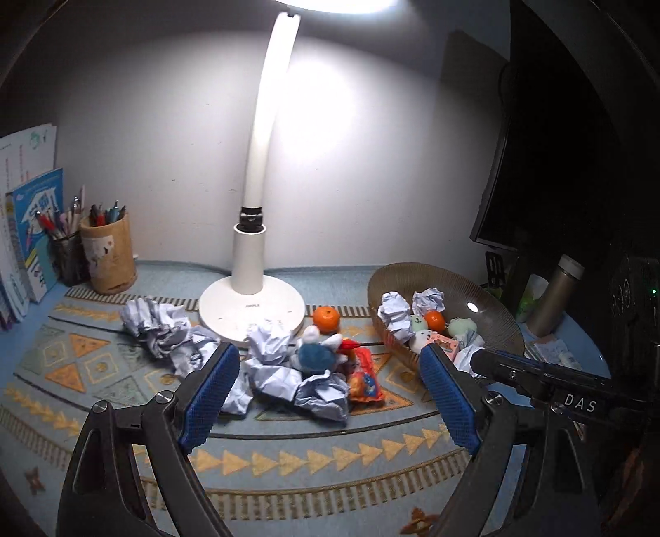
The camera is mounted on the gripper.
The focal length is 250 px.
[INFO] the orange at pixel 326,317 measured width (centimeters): 3.7
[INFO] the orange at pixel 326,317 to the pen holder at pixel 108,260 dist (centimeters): 35.5
